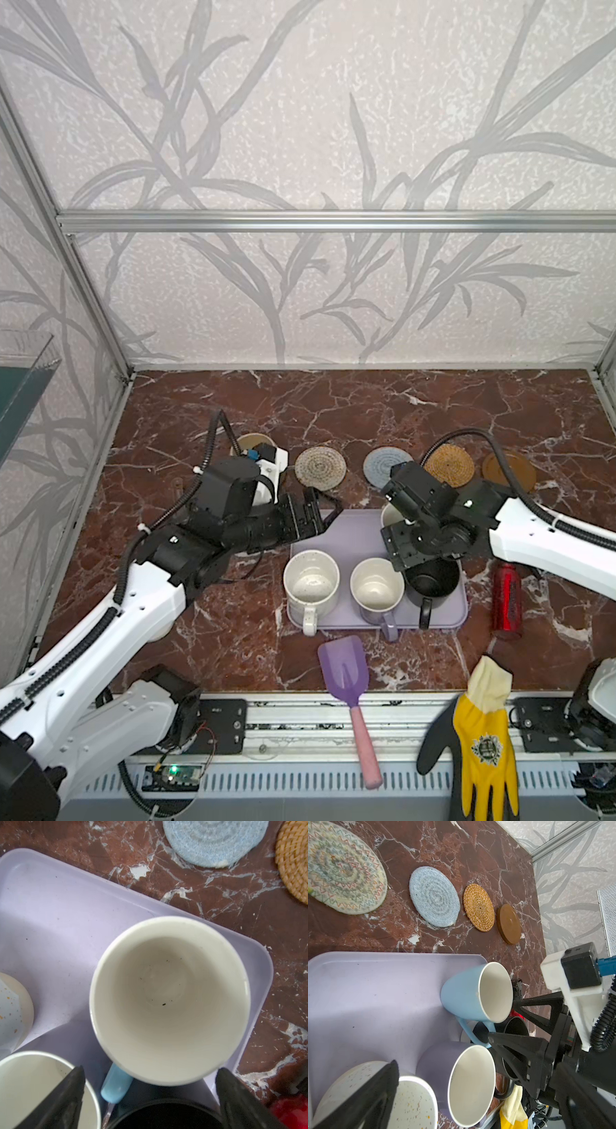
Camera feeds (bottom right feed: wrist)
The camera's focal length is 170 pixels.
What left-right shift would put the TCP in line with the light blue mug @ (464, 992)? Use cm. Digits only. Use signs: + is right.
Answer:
-1.3
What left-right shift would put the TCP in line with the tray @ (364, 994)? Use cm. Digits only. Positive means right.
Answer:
-14.1
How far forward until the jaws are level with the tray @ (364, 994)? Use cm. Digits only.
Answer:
12.7
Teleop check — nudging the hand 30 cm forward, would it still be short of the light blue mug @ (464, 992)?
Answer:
No.
